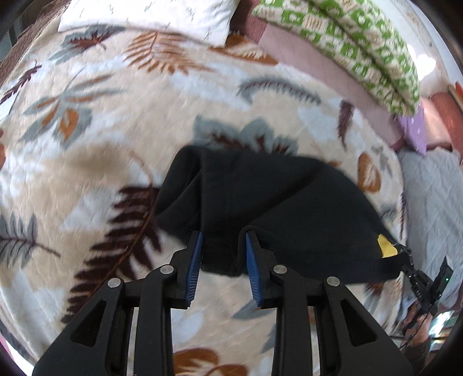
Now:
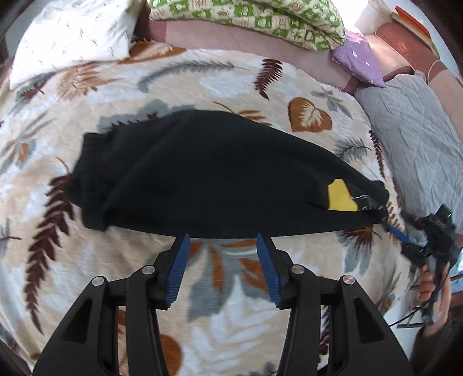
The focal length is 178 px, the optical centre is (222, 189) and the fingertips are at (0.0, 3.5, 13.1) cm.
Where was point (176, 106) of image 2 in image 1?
[281, 136]
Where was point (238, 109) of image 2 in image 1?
[328, 158]
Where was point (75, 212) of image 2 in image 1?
[163, 244]
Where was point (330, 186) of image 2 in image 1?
[378, 237]
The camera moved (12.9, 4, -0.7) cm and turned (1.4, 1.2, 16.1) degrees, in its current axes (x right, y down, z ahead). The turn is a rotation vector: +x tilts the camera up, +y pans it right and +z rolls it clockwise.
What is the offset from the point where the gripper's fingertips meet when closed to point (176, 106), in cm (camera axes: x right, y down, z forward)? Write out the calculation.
In image 1: (281, 136)
Lens distortion: too large to triangulate
Depth: about 24.9 cm
Right of the camera: about -7.2 cm
Down from the camera: about -12.9 cm
From the fingertips = (right, down, depth) - fingertips = (-7.2, -12.9, 24.9) - (0.0, 3.5, 13.1) = (-7.2, -16.4, 11.8) cm
Between the fingers? no
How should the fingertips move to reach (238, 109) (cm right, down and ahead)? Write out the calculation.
In image 1: (328, 158)
Lens distortion: too large to triangulate
Depth: about 27.8 cm
Right of the camera: about 2.7 cm
Down from the camera: about -13.5 cm
From the fingertips = (right, down, depth) - fingertips = (2.7, -13.5, 27.8) - (0.0, 3.5, 13.1) = (2.7, -17.0, 14.7) cm
Between the fingers? no
